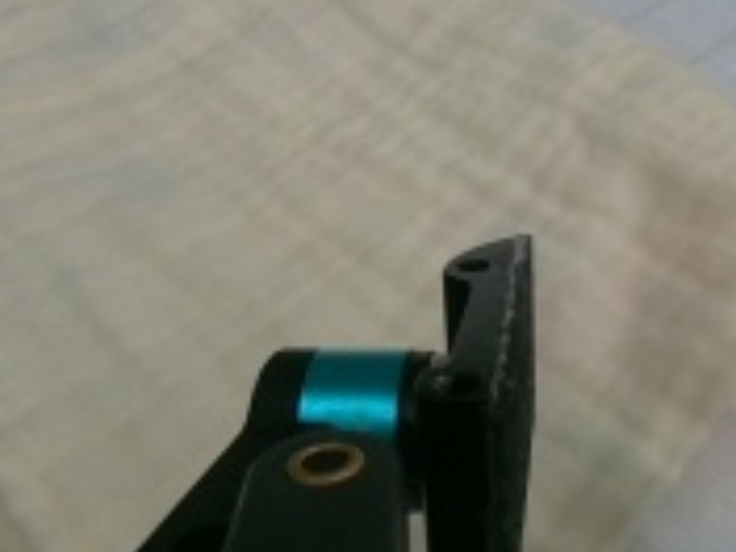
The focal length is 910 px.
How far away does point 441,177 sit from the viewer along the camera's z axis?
17.9 centimetres

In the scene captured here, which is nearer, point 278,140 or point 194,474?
point 194,474

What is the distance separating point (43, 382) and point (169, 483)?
0.029m

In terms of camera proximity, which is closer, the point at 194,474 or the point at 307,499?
the point at 307,499

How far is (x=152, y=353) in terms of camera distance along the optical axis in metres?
0.159

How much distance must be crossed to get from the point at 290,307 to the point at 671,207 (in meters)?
0.073

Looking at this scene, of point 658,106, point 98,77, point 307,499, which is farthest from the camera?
point 98,77

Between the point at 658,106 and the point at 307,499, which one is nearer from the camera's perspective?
the point at 307,499

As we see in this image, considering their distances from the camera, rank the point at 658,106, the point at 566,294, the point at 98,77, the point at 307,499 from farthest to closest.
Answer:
the point at 98,77
the point at 658,106
the point at 566,294
the point at 307,499

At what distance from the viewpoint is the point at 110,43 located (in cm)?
21.0

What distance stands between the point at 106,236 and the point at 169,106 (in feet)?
0.114

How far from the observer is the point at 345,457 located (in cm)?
7.2

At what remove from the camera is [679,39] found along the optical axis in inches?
7.90

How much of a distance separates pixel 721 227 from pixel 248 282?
8.7 centimetres

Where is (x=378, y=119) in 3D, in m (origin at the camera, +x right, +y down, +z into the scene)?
(0.003, -0.032, 0.190)

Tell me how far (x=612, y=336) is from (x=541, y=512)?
0.035 metres

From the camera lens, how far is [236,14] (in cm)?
21.4

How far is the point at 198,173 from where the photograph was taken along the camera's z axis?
0.184 metres

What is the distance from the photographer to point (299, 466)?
0.071m

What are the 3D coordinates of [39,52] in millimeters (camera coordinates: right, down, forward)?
(-67, -47, 209)

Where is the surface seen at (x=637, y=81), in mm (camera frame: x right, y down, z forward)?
(57, -42, 187)

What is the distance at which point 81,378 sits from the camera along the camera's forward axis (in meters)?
0.157

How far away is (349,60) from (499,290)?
0.406ft
